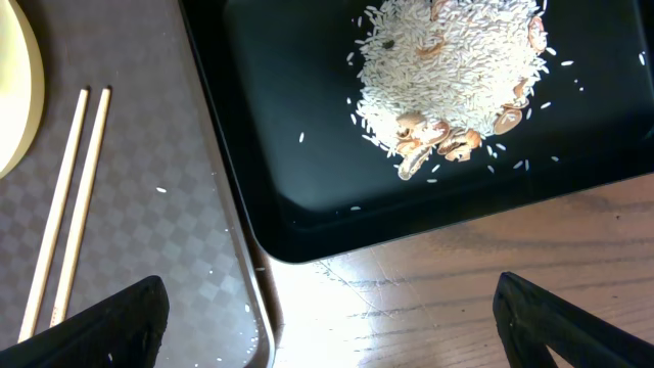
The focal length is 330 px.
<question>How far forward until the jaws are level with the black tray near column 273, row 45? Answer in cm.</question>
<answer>16.7</answer>
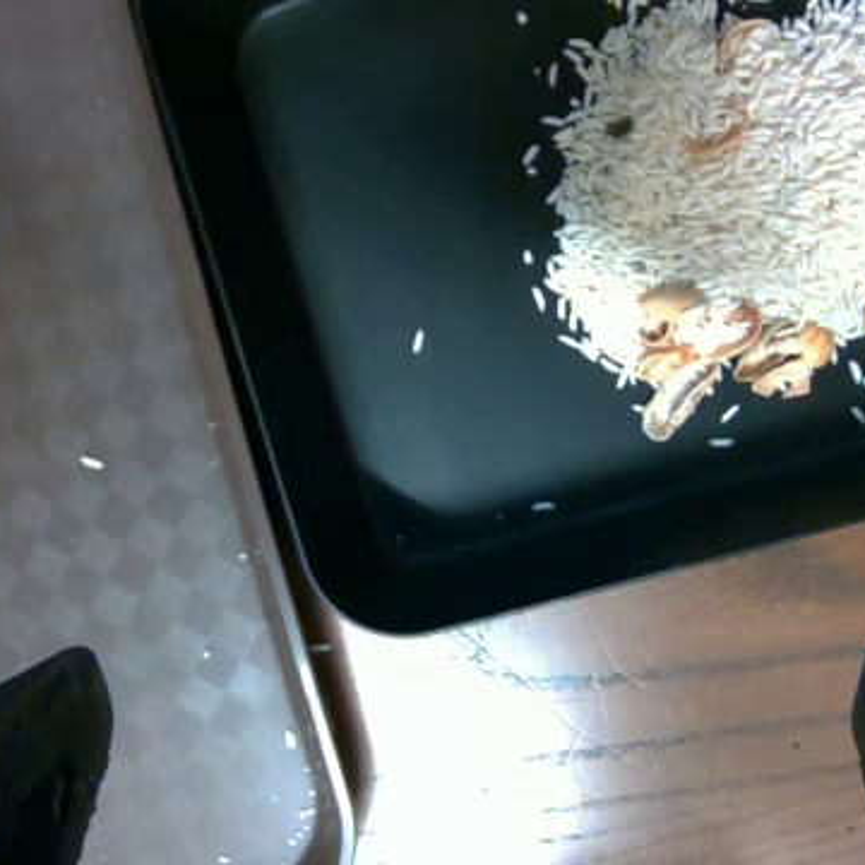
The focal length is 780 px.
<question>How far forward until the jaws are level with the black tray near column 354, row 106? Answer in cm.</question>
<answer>17.0</answer>
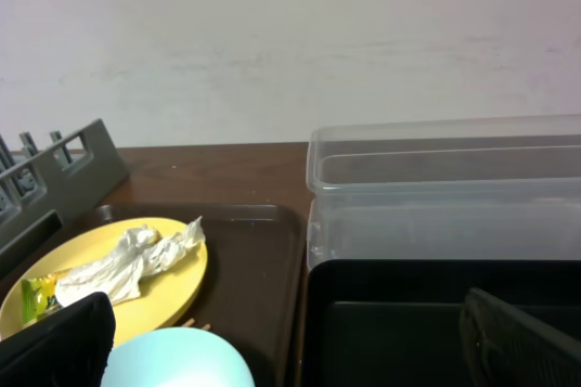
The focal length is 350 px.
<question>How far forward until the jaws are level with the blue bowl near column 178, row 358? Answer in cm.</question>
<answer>10.2</answer>
